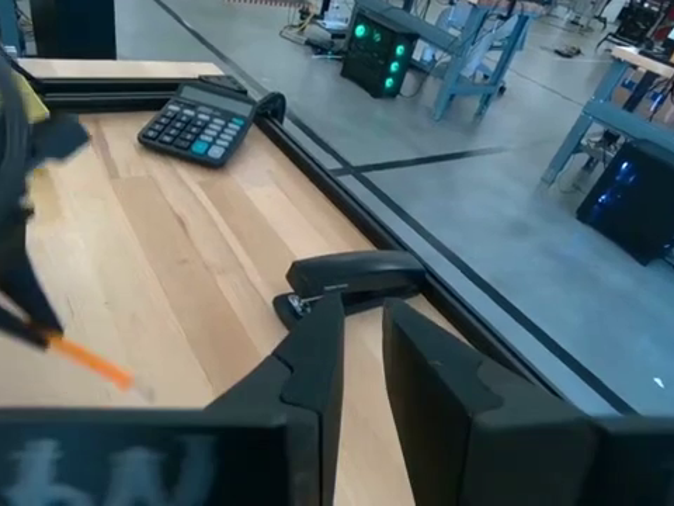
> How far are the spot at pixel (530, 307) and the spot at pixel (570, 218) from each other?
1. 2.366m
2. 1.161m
2
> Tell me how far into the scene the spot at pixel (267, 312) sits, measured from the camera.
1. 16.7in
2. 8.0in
1
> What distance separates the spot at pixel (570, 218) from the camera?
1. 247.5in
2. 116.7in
2
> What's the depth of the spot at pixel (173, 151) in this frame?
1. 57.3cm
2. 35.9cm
1
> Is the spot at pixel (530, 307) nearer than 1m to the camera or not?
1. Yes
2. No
2
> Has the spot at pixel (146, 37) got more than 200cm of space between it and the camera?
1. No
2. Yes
2
